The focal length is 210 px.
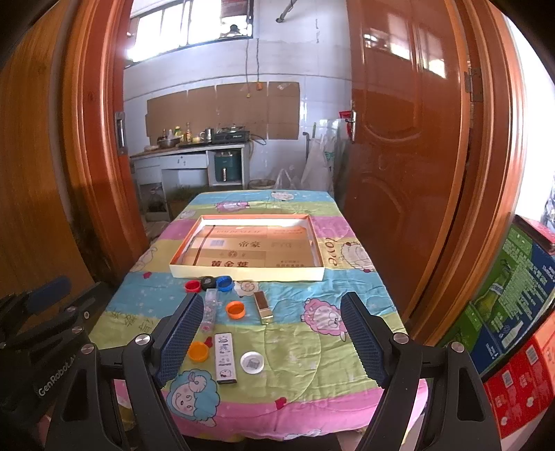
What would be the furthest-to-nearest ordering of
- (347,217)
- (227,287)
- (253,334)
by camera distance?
1. (347,217)
2. (227,287)
3. (253,334)

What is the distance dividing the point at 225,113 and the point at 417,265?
2.23 m

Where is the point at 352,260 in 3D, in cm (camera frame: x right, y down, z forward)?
(17.4, 5.1, 44.8)

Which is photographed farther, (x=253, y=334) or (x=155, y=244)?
(x=155, y=244)

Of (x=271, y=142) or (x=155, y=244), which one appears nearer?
(x=155, y=244)

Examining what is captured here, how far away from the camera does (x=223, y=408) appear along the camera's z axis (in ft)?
0.62

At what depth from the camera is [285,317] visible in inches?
12.56

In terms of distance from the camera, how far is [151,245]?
0.49 m

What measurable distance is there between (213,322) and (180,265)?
0.14m

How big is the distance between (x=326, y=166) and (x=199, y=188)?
4.346 ft

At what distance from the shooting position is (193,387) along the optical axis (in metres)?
0.21

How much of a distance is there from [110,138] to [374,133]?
98.2cm

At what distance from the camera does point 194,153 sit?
172.7cm

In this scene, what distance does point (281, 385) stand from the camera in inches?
8.67

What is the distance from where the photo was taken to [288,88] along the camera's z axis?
6.081ft

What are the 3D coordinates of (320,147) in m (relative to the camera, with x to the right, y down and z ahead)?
(0.350, -0.672, 1.484)

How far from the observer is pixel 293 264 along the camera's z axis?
0.43 meters

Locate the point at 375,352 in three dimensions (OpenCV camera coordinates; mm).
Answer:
(40, 46, 69)

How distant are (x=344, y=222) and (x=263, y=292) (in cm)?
37.3

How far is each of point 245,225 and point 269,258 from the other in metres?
0.17

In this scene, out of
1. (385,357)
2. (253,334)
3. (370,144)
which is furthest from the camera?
(370,144)

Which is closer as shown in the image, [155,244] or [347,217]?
[155,244]

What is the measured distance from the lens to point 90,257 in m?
0.30
